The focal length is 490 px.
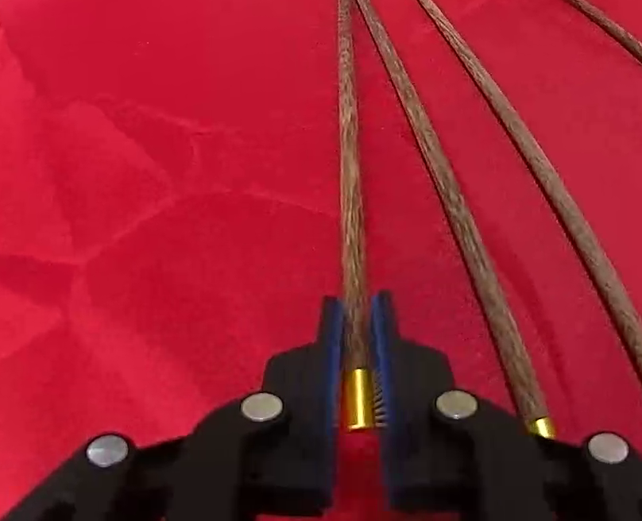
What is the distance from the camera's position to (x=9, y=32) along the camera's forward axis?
262mm

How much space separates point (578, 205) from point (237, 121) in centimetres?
13.0

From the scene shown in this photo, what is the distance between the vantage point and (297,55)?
205 mm

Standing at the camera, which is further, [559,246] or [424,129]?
[424,129]

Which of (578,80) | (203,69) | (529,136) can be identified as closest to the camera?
(529,136)

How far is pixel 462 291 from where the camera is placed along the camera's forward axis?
0.450 ft

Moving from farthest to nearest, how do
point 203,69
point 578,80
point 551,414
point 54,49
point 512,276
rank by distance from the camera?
point 54,49, point 203,69, point 578,80, point 512,276, point 551,414

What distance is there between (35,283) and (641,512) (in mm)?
177

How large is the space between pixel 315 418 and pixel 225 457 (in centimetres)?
1.8

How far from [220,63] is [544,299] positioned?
16.8 centimetres

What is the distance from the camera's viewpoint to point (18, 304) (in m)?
0.147

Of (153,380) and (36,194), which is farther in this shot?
(36,194)

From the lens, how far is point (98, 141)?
0.613ft

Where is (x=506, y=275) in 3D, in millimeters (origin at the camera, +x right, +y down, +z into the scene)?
(55, 6, 138)

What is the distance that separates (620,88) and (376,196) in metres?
0.127

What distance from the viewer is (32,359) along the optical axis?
5.37 inches

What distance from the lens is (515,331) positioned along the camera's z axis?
0.127m

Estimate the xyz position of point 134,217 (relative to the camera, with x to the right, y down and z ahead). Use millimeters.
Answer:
(-65, -14, 163)

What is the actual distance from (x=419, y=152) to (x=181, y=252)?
0.088 meters

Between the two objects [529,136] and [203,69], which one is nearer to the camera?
[529,136]

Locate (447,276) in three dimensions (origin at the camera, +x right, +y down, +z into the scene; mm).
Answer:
(37, 5, 140)

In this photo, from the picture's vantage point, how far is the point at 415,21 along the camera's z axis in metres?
0.213

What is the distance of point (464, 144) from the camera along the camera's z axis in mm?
167
